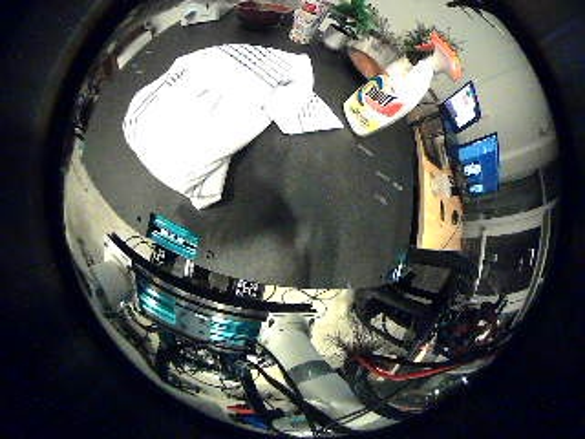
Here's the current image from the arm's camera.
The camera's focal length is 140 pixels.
The distance between the lens and the spot at (333, 174) is 270 millimeters.
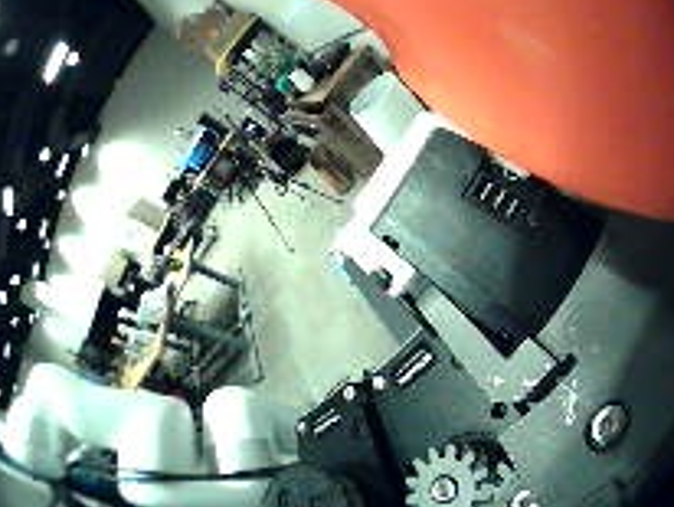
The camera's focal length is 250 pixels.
The distance between the lens and the spot at (76, 302) is 3752 millimeters.
